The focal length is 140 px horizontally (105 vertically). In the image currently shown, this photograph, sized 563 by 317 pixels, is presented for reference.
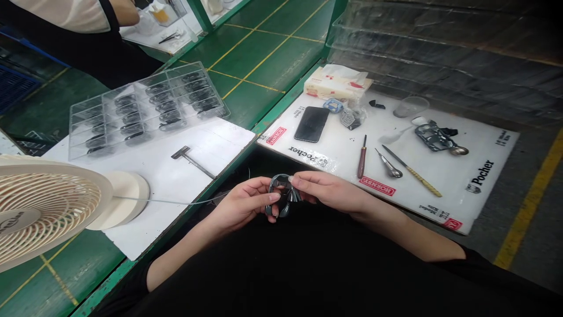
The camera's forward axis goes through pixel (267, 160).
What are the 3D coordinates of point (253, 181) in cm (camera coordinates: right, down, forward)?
(-2.8, 5.5, 27.2)

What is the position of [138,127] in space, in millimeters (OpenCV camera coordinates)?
(-484, -163, 518)

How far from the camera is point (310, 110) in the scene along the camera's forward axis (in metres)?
0.451

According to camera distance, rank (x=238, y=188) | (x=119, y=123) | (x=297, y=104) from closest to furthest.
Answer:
(x=238, y=188)
(x=297, y=104)
(x=119, y=123)

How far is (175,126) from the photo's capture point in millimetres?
491

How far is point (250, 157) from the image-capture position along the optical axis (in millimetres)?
865

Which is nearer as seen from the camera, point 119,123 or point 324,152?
point 324,152

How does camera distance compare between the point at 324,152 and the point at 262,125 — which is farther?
the point at 262,125

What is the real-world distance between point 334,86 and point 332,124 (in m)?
0.141

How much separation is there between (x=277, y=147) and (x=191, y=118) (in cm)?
34.5

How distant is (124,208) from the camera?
0.389m

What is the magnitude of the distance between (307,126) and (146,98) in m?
0.644

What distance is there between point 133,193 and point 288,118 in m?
0.561

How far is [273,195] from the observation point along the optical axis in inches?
9.43

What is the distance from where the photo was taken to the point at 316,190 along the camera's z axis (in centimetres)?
22.6

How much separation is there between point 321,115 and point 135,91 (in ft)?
2.293

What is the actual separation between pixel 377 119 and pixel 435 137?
159 mm

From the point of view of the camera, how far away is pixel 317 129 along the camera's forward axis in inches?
16.66

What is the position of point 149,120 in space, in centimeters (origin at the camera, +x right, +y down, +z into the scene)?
(-44.2, -19.5, 51.8)

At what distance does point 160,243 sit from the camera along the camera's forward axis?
428 mm

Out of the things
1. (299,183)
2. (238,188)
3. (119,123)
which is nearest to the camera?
(299,183)

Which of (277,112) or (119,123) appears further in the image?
(119,123)

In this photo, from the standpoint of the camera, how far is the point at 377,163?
38.5 cm
